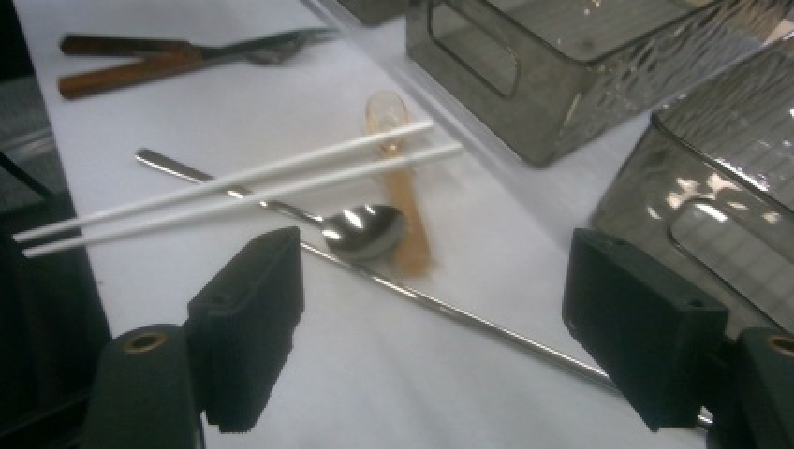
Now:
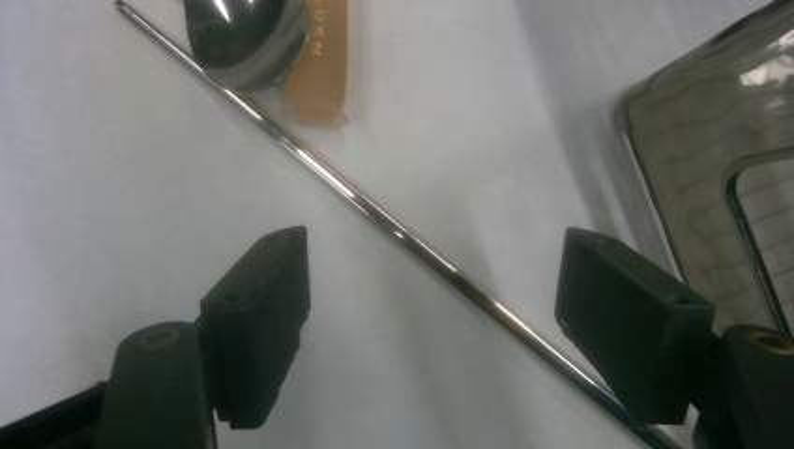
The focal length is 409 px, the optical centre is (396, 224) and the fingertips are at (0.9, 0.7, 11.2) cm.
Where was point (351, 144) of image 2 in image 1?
[438, 282]
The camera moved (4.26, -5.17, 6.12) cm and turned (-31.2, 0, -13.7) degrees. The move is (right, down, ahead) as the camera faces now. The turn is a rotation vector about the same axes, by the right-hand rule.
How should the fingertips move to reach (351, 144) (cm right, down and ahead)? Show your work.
Match in image 1: (438, 282)
Lens distortion: small
With the camera's turn undone = (438, 282) rotated by (31.2, 0, 13.7) degrees = (453, 61)
Parallax in x = 453 - 351 = 102 px
Pixels from centre = 453 - 396 = 57 px
Depth = (focal length · move right - pixels from centre · move ahead) / parallax = (409 · 4.26 - 57 · 6.12) / 102 = (1742.34 - 348.84) / 102 = 1393.5 / 102 = 13.7 cm
Right of the camera = (x - centre x) · depth / focal length = (351 - 396) · 13.7 / 409 = -1.5 cm
Down from the camera = (y - centre y) · depth / focal length = (144 - 224) · 13.7 / 409 = -2.7 cm
From the fingertips = (right, down, depth) - fingertips = (-1.5, -2.7, 13.7) - (0.9, 0.7, 11.2) = (-2.4, -3.4, 2.5) cm
Would closing now pinch that exact spot? no
